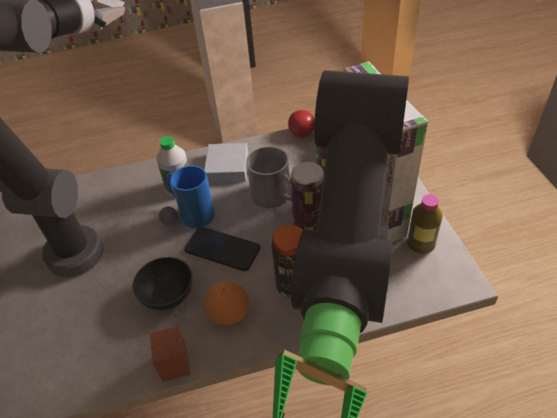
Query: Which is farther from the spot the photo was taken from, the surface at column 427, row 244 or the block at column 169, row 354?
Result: The surface at column 427, row 244
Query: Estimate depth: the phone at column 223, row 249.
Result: 42.0 inches
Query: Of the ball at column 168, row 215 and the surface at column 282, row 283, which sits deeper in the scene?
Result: The ball at column 168, row 215
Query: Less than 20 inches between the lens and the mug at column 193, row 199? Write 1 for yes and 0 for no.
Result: 0
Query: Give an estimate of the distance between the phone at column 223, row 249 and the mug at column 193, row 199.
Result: 4.6 inches
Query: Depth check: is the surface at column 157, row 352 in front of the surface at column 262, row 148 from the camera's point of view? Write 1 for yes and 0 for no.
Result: 1
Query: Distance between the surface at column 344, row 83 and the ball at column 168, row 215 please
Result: 20.9 inches
